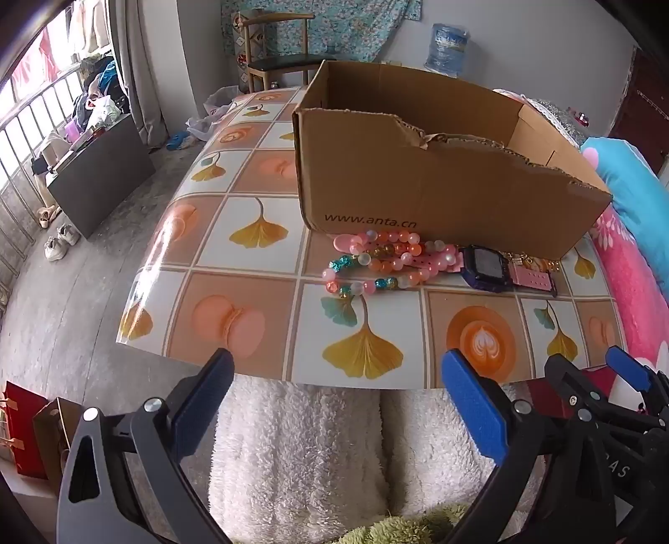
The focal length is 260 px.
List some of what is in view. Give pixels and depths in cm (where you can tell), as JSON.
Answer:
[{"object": "white fluffy blanket", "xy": [301, 452], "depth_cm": 15.2}, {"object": "desk", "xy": [259, 293], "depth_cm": 19.5}, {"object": "beaded bracelets", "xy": [376, 264]}, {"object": "open cardboard box", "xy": [418, 188], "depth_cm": 17.4}]

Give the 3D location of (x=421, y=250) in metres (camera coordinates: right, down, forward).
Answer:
(0.073, -0.027, 0.209)

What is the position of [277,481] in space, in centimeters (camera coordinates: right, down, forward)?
(-4.0, 13.8, 13.7)

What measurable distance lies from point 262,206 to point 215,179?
91 mm

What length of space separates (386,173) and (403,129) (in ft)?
0.119

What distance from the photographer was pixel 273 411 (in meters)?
0.164

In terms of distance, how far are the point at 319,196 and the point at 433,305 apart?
0.123m

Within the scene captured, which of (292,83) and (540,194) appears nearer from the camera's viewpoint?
(540,194)

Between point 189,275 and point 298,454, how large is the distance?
0.171 metres

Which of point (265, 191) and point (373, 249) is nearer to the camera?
point (373, 249)

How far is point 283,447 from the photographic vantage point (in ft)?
0.496

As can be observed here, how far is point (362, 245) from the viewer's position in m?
0.206

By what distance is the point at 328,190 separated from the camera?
185mm

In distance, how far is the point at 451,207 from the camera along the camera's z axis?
18.5 centimetres

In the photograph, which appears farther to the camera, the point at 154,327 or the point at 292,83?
the point at 292,83

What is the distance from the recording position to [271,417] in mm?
161

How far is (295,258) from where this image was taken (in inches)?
8.37

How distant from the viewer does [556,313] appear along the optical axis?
0.609ft
